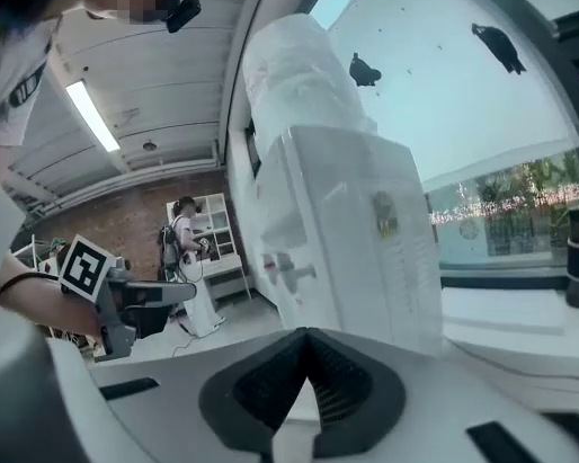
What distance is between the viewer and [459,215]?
1.561 ft

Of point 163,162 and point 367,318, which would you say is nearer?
point 367,318

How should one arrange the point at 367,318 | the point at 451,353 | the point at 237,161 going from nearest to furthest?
the point at 367,318, the point at 451,353, the point at 237,161

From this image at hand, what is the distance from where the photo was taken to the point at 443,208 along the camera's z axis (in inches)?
20.98

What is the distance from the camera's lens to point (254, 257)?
2475 millimetres

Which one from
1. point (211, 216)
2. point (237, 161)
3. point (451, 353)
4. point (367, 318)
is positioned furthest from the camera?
point (211, 216)

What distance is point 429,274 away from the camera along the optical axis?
0.254m

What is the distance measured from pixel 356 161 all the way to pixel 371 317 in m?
0.212

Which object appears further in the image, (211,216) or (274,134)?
(211,216)

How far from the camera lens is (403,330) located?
0.685 ft

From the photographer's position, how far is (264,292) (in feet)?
8.029

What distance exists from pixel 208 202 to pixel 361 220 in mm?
3292

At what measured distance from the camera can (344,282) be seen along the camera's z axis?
183 mm

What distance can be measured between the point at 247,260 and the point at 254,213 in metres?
1.076

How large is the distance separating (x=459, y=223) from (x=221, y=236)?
3207mm

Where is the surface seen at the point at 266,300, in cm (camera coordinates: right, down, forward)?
(-35.7, 101.4, 240.4)

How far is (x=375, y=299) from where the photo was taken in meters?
0.196

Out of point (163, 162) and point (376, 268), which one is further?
point (163, 162)

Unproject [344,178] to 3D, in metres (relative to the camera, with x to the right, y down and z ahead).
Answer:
(0.067, -0.068, 0.204)

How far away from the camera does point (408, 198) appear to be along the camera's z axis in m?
0.255

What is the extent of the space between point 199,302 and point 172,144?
2708mm

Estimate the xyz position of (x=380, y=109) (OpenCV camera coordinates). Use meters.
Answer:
(0.414, -0.596, 0.666)

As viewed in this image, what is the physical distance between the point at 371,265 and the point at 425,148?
666 millimetres
